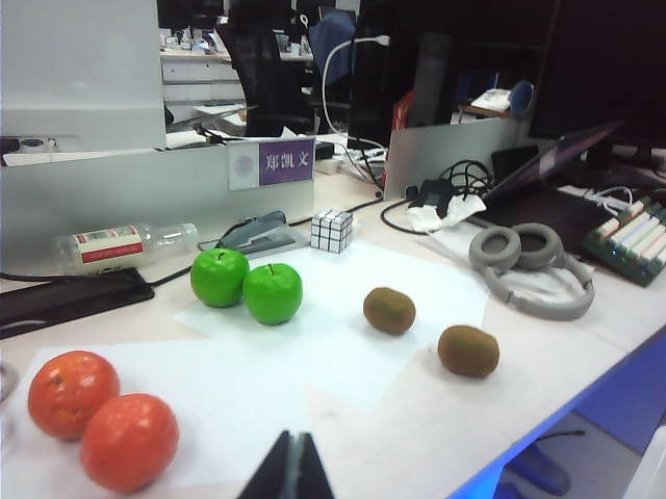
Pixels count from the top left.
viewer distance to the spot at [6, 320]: 58.3 cm
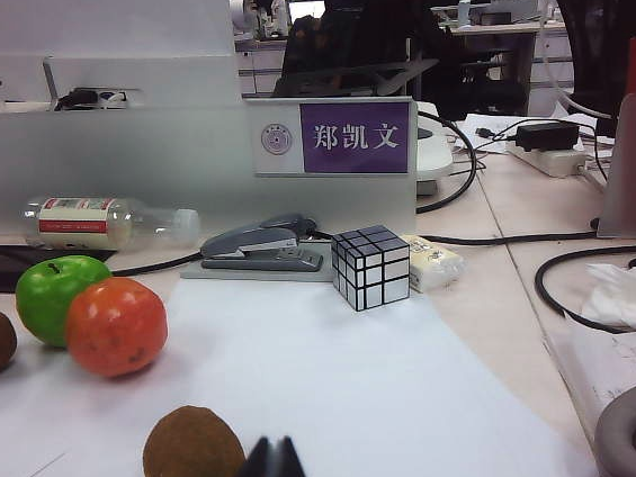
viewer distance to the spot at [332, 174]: 60.0 cm
